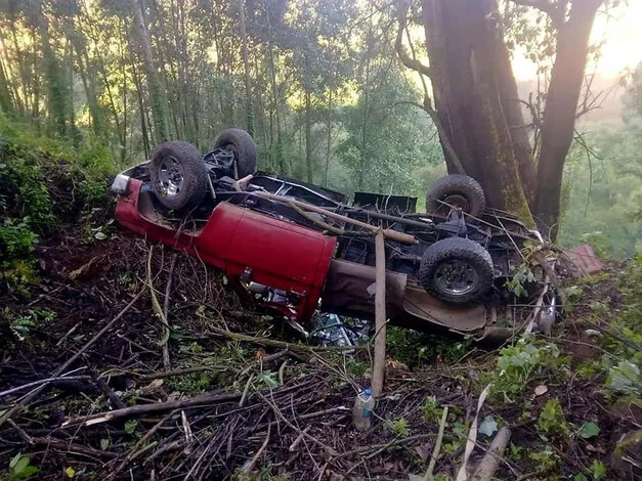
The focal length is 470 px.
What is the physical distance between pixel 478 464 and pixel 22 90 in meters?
20.2

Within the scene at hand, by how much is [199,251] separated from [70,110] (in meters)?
12.4

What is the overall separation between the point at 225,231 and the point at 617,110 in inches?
1252

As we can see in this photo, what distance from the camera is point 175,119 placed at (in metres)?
16.1

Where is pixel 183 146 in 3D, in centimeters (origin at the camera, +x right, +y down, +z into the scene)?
(-140, -96, 481)

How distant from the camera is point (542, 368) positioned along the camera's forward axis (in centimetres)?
273

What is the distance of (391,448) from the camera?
2.42m

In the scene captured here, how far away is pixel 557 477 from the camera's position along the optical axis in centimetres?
206

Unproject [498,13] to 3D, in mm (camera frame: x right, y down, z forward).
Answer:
(2386, -3055, 6352)

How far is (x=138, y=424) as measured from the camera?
2703mm

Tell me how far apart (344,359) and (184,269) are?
6.53 ft

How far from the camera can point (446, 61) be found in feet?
21.0

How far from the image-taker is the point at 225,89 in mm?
15898

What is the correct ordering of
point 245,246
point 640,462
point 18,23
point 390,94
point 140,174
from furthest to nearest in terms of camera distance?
1. point 390,94
2. point 18,23
3. point 140,174
4. point 245,246
5. point 640,462

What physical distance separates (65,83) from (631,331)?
16.2 meters

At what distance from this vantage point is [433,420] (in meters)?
2.55

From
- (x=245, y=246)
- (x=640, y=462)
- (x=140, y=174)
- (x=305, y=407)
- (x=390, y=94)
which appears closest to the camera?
(x=640, y=462)

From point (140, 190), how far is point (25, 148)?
1.84 m

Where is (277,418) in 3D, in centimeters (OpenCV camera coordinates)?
(-24, 100, 264)

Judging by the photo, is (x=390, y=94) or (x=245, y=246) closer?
(x=245, y=246)

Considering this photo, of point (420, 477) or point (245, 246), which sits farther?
point (245, 246)

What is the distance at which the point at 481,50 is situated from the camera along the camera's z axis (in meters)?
6.35

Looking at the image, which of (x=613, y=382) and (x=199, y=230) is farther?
(x=199, y=230)
